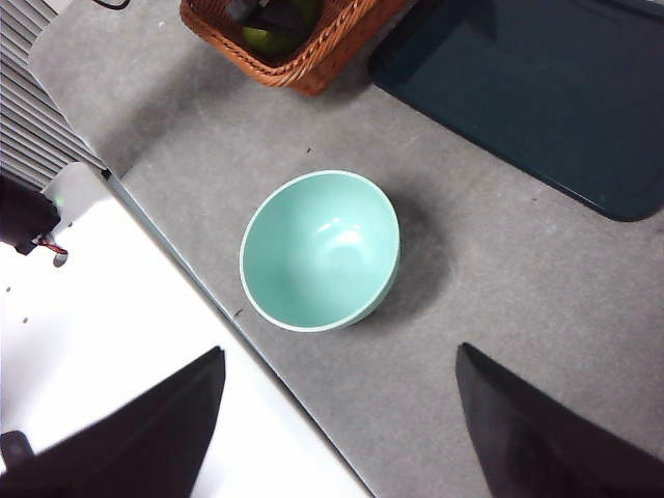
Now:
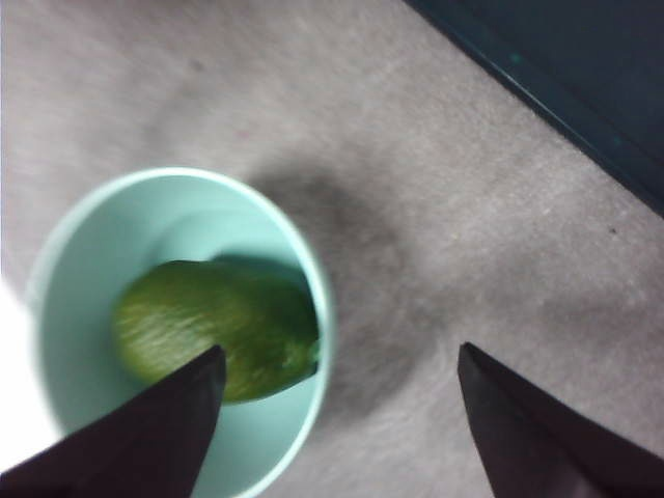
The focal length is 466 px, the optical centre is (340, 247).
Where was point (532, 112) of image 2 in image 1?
[486, 151]
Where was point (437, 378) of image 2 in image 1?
[452, 286]
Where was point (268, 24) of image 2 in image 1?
[348, 127]
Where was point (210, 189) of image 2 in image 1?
[330, 186]
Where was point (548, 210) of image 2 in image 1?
[500, 194]
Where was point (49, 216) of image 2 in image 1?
[217, 235]
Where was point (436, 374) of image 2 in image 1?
[451, 283]
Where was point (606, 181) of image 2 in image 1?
[527, 177]
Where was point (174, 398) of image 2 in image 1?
on the gripper
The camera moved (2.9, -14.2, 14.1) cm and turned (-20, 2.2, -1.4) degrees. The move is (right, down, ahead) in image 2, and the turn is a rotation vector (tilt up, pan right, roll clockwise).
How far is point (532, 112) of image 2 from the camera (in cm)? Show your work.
Same point in image 1: (486, 151)
Lens distortion: small
Corrected for the turn = (486, 151) rotated by (20, -2.2, 1.4) degrees = (491, -33)
Shift in y = -33 − 112 = -145 px
Pixels from centre = -33 − 247 = -280 px
Depth = (focal length × move down − pixels from centre × move ahead) / shift = (466 × (-14.2) − (-280) × 14.1) / (-145) = (-6617.2 − (-3948)) / (-145) = -2669.2 / (-145) = 18.4 cm
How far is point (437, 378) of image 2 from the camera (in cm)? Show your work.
Same point in image 1: (452, 286)
Lens distortion: small
Corrected for the turn = (452, 286) rotated by (20, -2.2, 1.4) degrees = (437, 123)
Shift in y = 123 − 378 = -255 px
Pixels from centre = 123 − 247 = -124 px
Depth = (focal length × move down − pixels from centre × move ahead) / shift = (466 × (-14.2) − (-124) × 14.1) / (-255) = (-6617.2 − (-1748.4)) / (-255) = -4868.8 / (-255) = 19.1 cm
